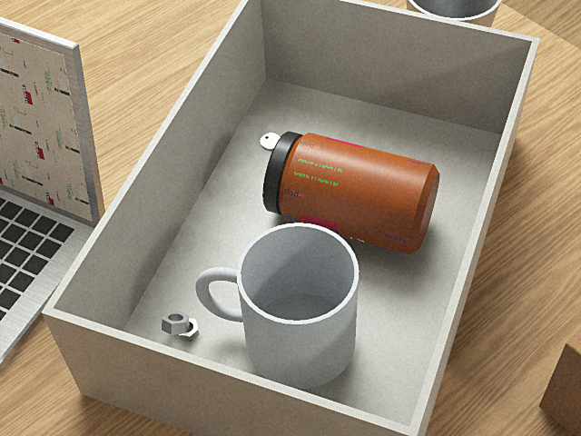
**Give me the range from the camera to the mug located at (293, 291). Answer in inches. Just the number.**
28.3

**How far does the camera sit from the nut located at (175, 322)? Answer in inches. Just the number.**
26.9

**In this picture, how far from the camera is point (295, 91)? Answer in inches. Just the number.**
34.5

